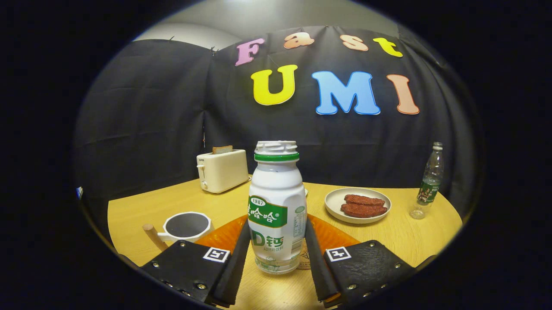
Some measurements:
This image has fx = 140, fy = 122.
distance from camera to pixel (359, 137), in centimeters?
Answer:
Around 69.0 centimeters.
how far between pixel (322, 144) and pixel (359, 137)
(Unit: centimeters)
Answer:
Around 23.0 centimeters.
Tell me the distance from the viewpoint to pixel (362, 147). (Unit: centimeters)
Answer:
Around 69.6 centimeters.
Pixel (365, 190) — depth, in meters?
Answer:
Around 0.415 meters.
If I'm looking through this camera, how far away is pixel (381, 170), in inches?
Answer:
Around 26.1 inches.
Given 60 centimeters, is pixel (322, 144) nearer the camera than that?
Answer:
No.
